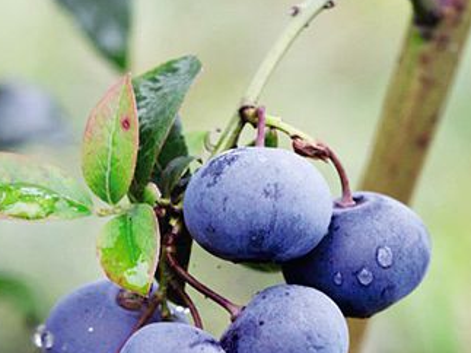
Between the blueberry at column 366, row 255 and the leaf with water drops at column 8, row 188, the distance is 3.8 centimeters.
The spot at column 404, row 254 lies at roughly 18.9 centimeters from the camera.
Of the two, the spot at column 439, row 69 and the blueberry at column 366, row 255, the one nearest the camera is the blueberry at column 366, row 255.
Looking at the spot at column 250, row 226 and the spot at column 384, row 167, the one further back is the spot at column 384, row 167.
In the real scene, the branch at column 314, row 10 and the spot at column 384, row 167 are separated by 5.7 centimeters, point to point.
